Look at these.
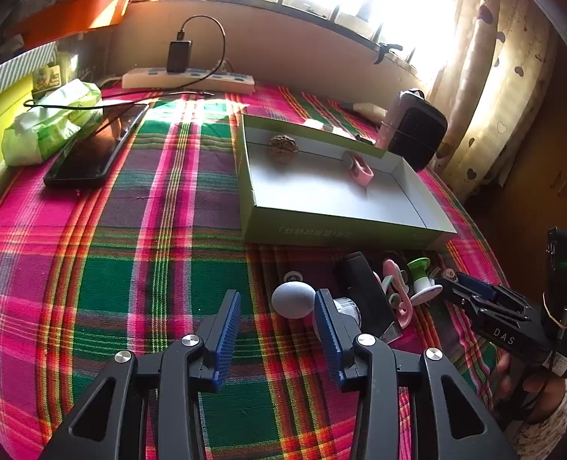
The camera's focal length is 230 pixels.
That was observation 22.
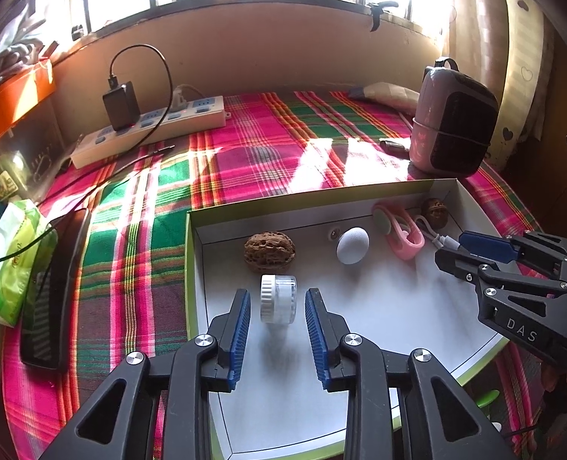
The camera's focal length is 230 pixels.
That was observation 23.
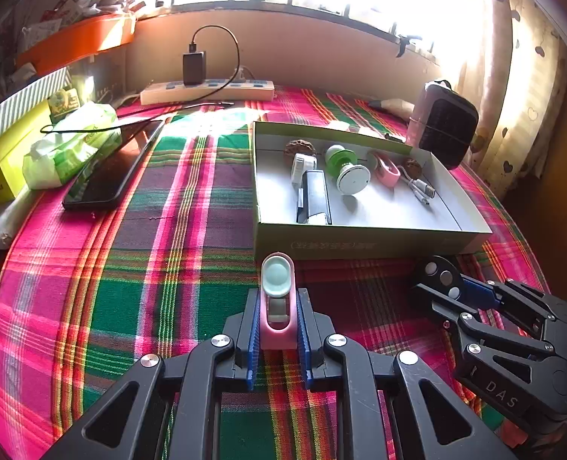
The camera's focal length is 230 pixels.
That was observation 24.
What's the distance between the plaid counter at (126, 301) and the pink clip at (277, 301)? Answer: around 9.8 cm
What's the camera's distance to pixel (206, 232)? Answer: around 16.3 cm
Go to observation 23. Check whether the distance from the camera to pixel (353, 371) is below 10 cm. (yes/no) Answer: yes
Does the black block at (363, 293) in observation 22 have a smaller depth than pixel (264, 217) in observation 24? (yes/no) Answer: yes
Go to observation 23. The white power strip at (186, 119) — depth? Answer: around 26.5 cm
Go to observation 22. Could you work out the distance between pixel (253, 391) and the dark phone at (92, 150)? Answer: around 25.8 cm
